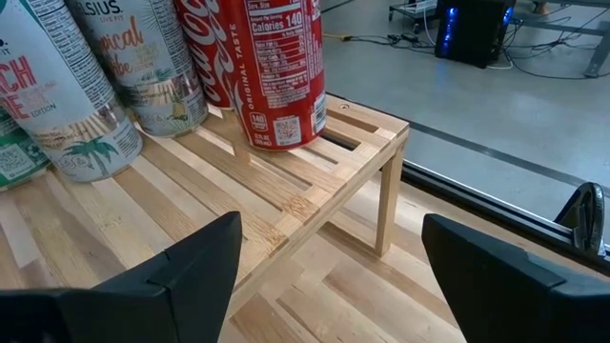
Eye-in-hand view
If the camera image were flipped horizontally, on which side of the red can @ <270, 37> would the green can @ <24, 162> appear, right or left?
right
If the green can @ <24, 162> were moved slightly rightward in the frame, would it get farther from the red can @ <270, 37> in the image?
no
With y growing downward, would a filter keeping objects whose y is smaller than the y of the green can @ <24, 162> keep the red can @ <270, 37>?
yes
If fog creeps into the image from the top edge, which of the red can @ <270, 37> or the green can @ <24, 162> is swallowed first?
the red can
